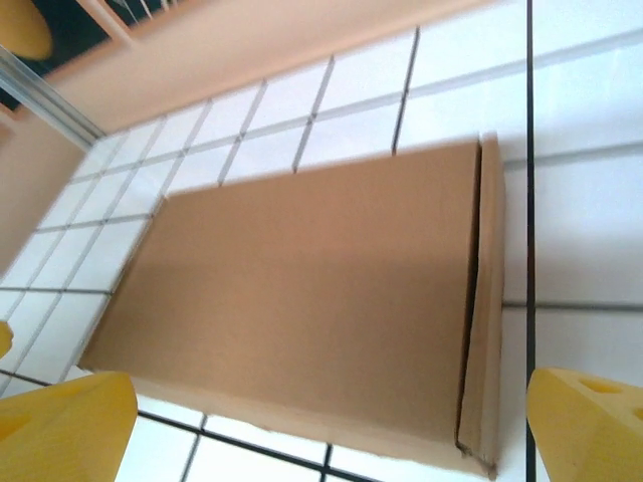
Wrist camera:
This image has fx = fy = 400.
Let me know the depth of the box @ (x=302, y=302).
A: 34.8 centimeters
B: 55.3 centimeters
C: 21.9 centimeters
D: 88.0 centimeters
C
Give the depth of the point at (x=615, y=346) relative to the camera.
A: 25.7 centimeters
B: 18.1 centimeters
B
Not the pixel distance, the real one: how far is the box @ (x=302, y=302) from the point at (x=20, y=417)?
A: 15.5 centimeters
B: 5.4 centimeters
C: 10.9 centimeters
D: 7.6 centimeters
A
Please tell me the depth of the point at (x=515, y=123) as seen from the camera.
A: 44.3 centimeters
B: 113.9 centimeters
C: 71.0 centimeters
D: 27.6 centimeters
D
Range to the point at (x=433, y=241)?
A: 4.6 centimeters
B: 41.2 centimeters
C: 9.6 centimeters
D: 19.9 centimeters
D
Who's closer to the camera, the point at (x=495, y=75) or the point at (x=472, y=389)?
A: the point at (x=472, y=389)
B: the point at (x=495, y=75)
A
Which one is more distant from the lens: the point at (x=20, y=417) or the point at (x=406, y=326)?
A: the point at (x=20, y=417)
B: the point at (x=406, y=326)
B
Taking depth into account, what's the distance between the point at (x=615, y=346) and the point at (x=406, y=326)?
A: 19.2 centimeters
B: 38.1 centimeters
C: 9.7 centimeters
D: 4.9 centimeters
C
